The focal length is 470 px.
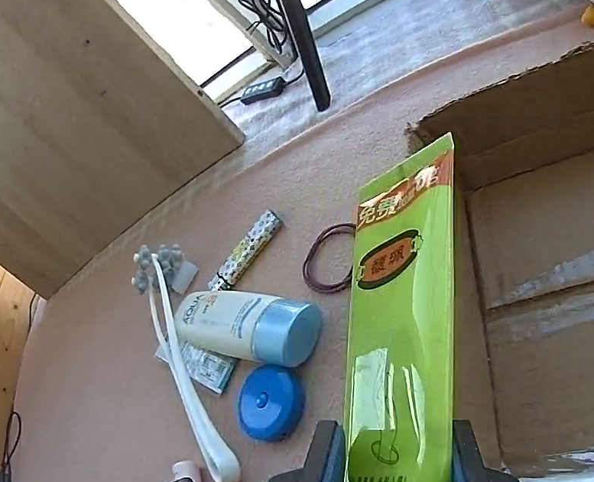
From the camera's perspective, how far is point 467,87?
0.318 meters

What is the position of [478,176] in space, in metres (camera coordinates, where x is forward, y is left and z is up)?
(0.253, -0.101, 0.039)

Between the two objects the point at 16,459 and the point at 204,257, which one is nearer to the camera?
the point at 204,257

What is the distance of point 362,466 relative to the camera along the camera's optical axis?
109 millimetres

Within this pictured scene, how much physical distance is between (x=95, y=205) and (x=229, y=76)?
9.72 inches

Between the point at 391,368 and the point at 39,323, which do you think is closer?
the point at 391,368

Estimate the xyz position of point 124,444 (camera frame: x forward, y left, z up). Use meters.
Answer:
(0.402, 0.174, -0.184)

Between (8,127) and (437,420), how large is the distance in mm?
633

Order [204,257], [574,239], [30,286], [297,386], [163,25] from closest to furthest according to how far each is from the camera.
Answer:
[574,239]
[297,386]
[204,257]
[163,25]
[30,286]

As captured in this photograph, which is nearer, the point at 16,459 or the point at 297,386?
the point at 297,386

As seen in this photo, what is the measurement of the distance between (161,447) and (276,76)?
1.373ft

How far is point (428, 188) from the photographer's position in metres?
0.137

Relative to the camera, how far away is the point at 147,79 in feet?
1.527

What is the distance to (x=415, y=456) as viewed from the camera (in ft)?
0.323

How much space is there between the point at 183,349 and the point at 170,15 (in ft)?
1.355

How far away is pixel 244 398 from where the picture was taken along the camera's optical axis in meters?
0.295

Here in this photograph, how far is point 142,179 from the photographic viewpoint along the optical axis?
1.854 ft

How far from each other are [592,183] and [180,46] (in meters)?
0.534

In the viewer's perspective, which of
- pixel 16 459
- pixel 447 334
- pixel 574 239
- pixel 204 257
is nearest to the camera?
pixel 447 334

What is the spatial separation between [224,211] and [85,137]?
0.743 ft

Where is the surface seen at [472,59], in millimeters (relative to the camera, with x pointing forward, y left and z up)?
(331, -128, 145)

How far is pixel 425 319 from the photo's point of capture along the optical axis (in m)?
0.115

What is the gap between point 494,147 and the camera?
0.773ft
